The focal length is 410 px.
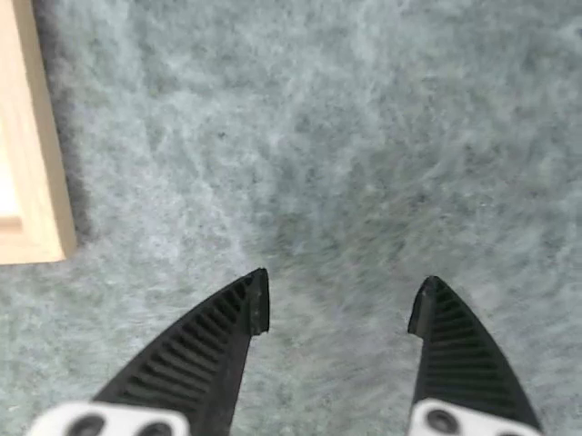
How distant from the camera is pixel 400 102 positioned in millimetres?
115

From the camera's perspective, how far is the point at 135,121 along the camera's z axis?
4.60 inches

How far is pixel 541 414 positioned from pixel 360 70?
0.13m

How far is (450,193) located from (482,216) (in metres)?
0.01

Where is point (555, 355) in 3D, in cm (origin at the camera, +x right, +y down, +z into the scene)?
(8.6, 4.6, 13.9)

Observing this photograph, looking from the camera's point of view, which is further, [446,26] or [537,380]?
[537,380]

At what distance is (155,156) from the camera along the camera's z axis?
0.393 feet

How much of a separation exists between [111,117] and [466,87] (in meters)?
0.10

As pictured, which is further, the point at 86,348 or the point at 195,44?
the point at 86,348

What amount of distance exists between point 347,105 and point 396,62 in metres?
0.02

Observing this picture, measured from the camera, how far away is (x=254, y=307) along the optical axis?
0.11 metres

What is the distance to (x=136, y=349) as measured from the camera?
0.453ft

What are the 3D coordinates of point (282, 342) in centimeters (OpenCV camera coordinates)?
(-0.6, 4.1, 13.6)

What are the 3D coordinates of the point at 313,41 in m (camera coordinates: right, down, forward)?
(0.003, -0.048, 0.111)

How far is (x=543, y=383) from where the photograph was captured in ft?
0.47

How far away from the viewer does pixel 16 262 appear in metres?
0.12

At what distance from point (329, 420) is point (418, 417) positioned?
3.19 inches

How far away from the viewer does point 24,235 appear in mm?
117

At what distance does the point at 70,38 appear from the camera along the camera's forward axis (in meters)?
0.11

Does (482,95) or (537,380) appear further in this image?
(537,380)

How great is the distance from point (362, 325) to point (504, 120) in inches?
2.97
